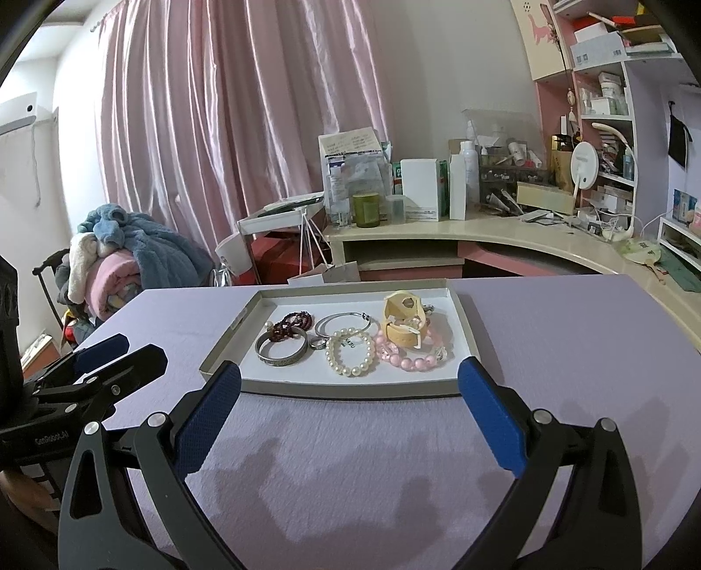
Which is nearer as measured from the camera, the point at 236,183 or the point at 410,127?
the point at 410,127

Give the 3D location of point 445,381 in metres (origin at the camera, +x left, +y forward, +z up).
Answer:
(-0.083, 0.214, -0.083)

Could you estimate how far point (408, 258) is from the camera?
0.77 meters

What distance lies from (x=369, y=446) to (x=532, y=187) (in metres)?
0.91

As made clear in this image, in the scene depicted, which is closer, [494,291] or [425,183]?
[494,291]

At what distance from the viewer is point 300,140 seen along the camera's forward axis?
37.40 inches

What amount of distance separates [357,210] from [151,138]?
119.3 cm

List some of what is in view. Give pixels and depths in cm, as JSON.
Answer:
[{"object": "counter", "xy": [548, 333], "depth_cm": 26.8}]

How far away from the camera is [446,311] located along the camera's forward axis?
0.34m

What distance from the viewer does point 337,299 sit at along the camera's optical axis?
407mm

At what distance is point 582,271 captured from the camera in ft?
1.61

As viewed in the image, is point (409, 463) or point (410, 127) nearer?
point (409, 463)

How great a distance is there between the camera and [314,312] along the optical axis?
39.2cm

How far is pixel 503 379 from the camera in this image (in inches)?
9.07

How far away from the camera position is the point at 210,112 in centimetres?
84.6

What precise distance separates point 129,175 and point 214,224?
68.5 centimetres

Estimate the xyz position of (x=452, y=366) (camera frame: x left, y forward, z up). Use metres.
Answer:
(-0.107, 0.260, -0.085)

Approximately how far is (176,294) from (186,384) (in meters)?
0.34
